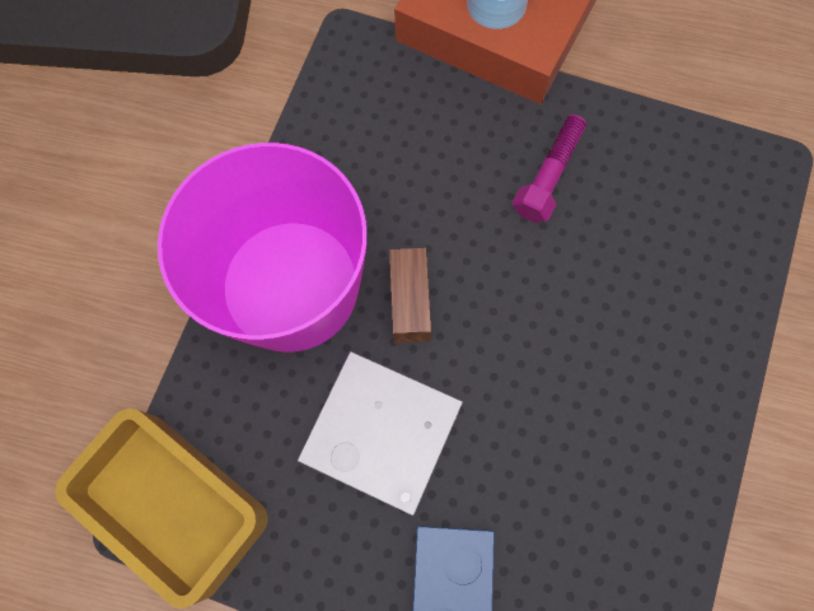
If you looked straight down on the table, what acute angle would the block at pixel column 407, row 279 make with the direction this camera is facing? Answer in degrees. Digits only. 1
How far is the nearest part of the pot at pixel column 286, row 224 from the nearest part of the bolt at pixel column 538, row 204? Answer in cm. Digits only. 11.7
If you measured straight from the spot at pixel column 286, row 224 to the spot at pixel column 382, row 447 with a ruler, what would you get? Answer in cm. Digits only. 17.5
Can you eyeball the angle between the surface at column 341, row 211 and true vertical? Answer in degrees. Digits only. 8
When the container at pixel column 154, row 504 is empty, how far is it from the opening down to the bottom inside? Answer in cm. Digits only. 2.9
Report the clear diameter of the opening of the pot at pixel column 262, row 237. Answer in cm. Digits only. 11.8
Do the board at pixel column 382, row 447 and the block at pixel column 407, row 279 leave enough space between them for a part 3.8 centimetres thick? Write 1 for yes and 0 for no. 0
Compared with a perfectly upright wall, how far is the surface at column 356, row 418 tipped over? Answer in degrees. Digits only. 90
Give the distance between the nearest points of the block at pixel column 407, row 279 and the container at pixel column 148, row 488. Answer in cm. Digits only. 13.9
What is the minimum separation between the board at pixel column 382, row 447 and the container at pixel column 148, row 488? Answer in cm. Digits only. 3.7
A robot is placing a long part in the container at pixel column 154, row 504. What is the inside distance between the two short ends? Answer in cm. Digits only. 10.2
